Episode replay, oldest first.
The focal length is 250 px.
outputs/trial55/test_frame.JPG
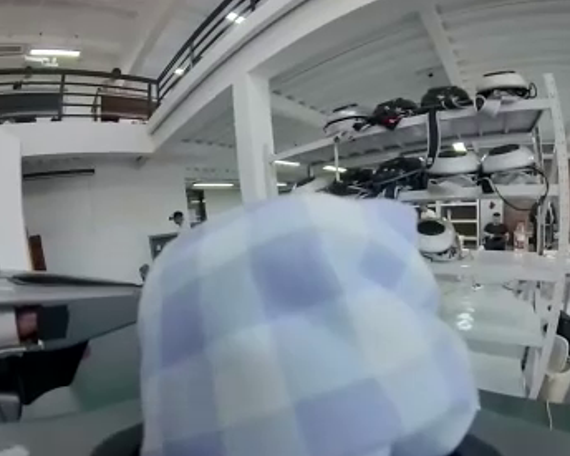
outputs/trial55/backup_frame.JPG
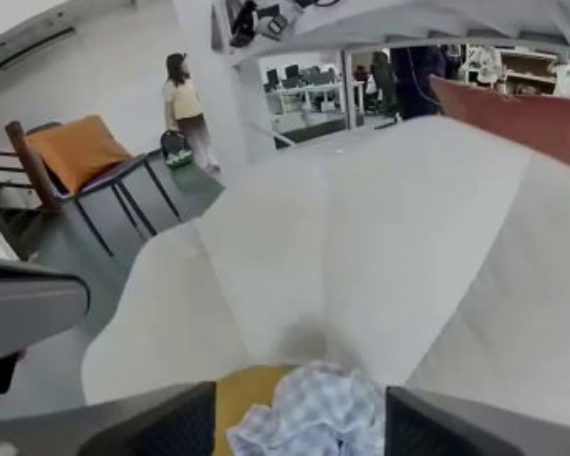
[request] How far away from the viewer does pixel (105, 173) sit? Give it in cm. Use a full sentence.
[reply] From the viewpoint of this photo, pixel (105, 173) is 115cm away.
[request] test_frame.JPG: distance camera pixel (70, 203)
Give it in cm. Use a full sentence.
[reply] Pixel (70, 203) appears at a camera distance of 375cm.
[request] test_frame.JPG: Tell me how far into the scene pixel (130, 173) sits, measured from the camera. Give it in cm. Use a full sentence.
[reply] The camera sees pixel (130, 173) at a depth of 454cm.
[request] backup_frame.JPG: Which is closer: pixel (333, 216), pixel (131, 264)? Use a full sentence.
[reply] Looking at pixel (333, 216) and pixel (131, 264), what sits nearer the lens is pixel (333, 216).
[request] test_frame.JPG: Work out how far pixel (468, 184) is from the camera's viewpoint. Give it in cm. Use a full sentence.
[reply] Pixel (468, 184) sits 111cm from the camera.
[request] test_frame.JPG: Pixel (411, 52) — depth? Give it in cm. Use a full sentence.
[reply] The camera sees pixel (411, 52) at a depth of 197cm.
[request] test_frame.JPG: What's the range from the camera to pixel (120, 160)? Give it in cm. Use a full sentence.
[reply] Seen from the camera, pixel (120, 160) lies at a depth of 439cm.
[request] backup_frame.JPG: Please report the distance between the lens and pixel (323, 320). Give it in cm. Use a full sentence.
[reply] From the look of it, pixel (323, 320) is 35cm from the camera.
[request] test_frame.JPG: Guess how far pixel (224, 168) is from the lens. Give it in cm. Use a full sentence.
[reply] Pixel (224, 168) lies at roughly 565cm from the camera.
